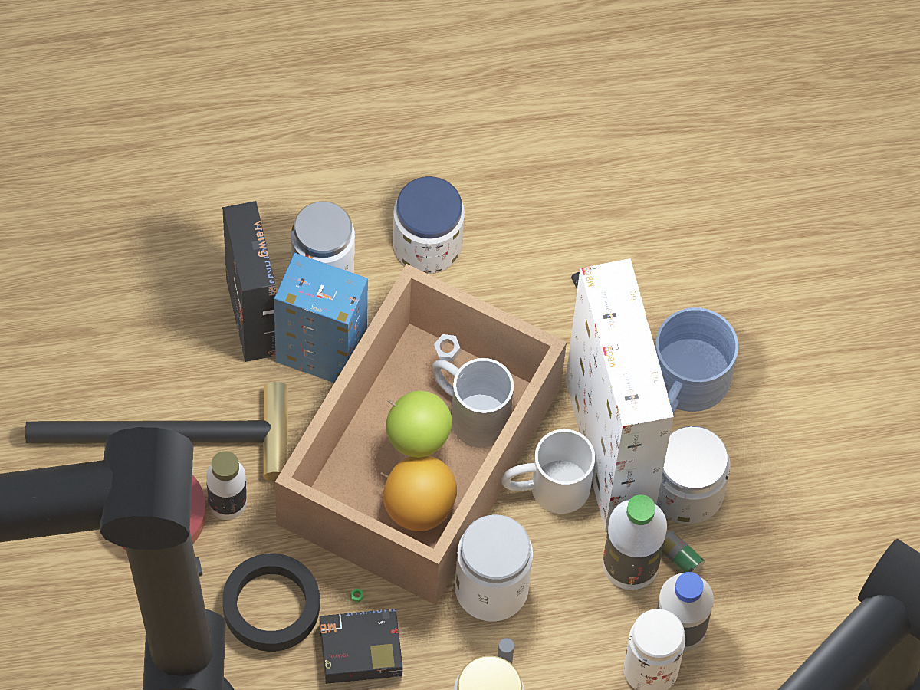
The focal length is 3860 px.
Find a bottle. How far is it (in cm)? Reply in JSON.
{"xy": [226, 486], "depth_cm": 420.4}
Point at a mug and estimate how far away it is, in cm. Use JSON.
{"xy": [478, 399], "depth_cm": 434.3}
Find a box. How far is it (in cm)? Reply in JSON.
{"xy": [618, 386], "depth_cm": 404.9}
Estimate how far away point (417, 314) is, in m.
4.35
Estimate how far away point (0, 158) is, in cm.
446.3
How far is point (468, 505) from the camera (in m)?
4.17
